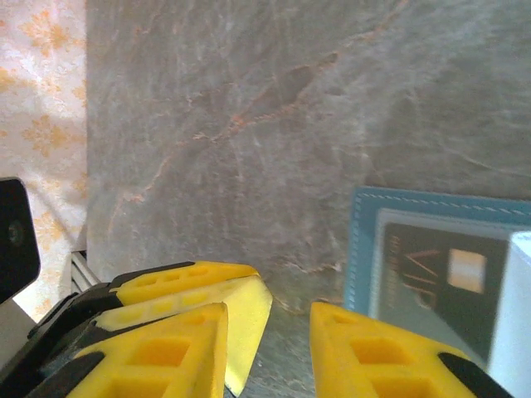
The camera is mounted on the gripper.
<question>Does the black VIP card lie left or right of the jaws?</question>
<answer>right</answer>
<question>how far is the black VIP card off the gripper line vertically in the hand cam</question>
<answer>1.1 cm up</answer>
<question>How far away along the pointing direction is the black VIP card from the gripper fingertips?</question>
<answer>~0.7 cm</answer>
